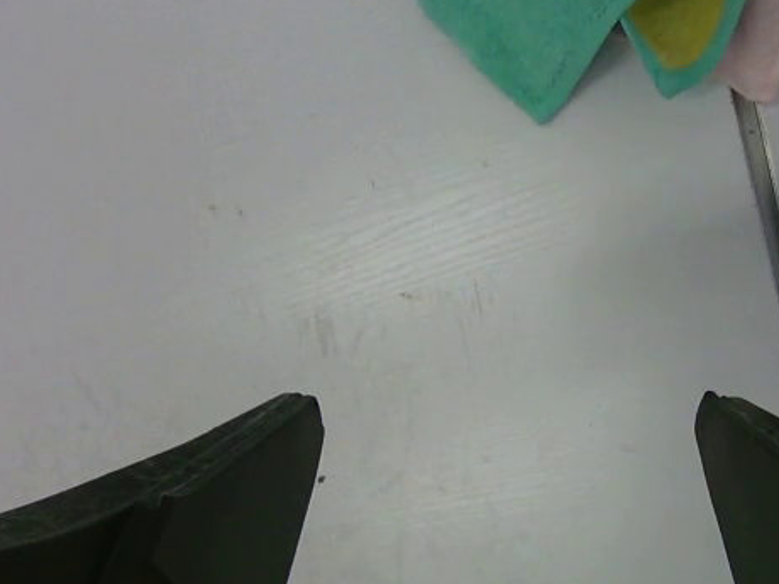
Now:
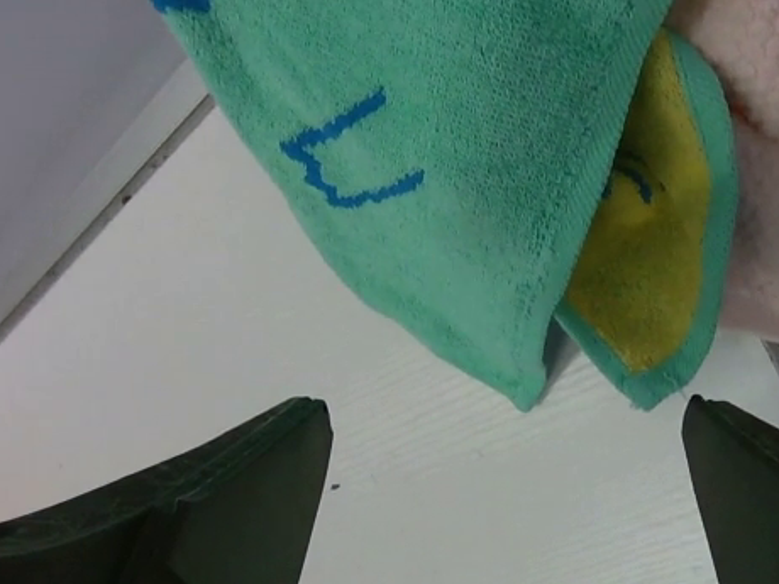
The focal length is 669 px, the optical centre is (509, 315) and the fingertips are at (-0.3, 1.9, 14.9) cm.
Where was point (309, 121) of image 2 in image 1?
out of view
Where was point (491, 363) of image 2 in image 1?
[526, 76]
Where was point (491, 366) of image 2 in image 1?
[524, 80]
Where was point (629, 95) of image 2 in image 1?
out of view
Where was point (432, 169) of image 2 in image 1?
out of view
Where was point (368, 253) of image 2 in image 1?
out of view
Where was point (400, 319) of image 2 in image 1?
[455, 27]
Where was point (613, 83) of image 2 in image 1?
out of view
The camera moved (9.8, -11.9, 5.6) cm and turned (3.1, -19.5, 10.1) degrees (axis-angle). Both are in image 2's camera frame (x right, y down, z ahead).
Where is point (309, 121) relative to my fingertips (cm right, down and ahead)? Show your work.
Match in image 1: out of view, so can't triangulate
Depth ~ 18.9 cm
Right of the camera = (x - centre x) * depth / focal length = (309 - 509) * 18.9 / 669 = -5.7 cm
Down from the camera = (y - centre y) * depth / focal length = (121 - 315) * 18.9 / 669 = -5.5 cm
Offset = (right, down, depth) - fingertips = (-5.7, -5.5, 18.9) - (-0.3, 1.9, 14.9) = (-5.4, -7.4, 4.0) cm
Between the fingers? no
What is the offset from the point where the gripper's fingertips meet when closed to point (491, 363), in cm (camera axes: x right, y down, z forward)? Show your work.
Match in image 1: (526, 76)
Lens distortion: small
Without the rotation = (526, 76) rotated by (-3.1, 19.5, -10.1) degrees = (719, 84)
Disparity in y = 84 - 363 = -279 px
Pixels from centre = 84 - 315 = -231 px
Depth = (focal length * move down - pixels from centre * move ahead) / disparity = (669 * (-11.9) - (-231) * 5.6) / (-279) = (-7961.1 - (-1293.6)) / (-279) = -6667.5 / (-279) = 23.9 cm
Right of the camera = (x - centre x) * depth / focal length = (491 - 509) * 23.9 / 669 = -0.6 cm
Down from the camera = (y - centre y) * depth / focal length = (363 - 315) * 23.9 / 669 = 1.7 cm
Offset = (right, down, depth) - fingertips = (-0.6, 1.7, 23.9) - (-0.3, 1.9, 14.9) = (-0.3, -0.2, 9.0) cm
Between the fingers? no
